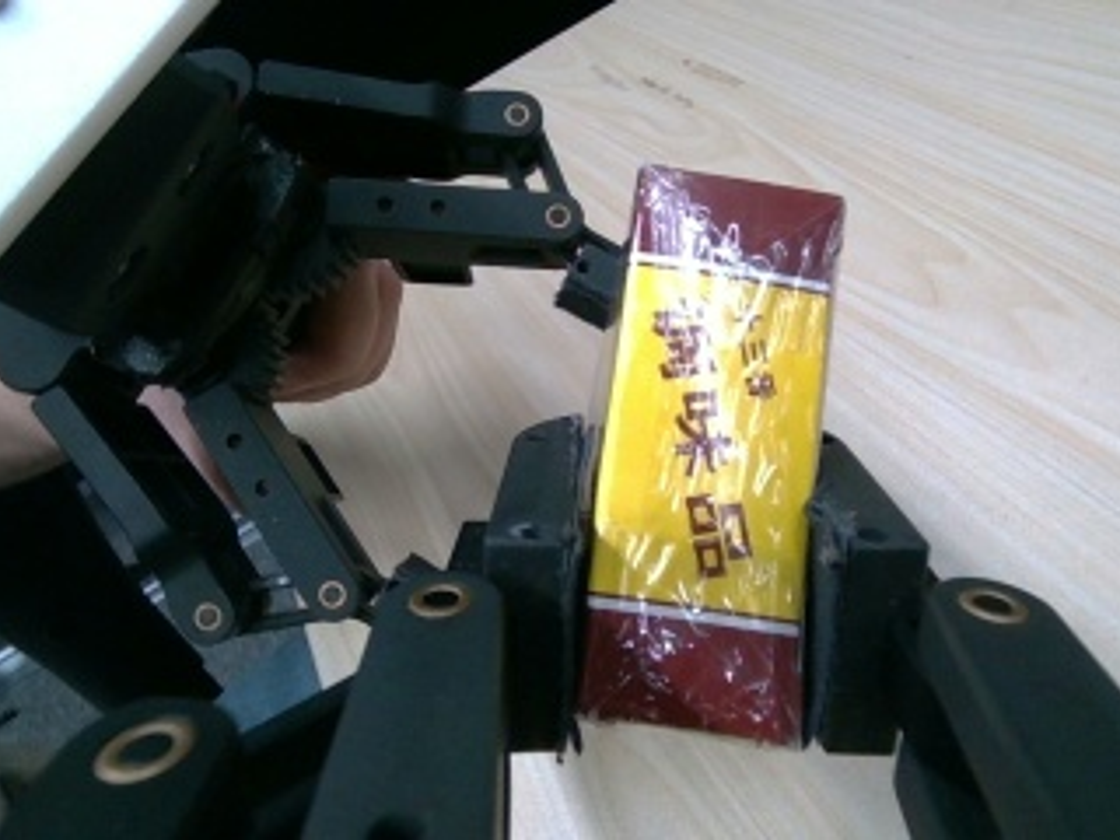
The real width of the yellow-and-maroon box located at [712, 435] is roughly 24 mm.
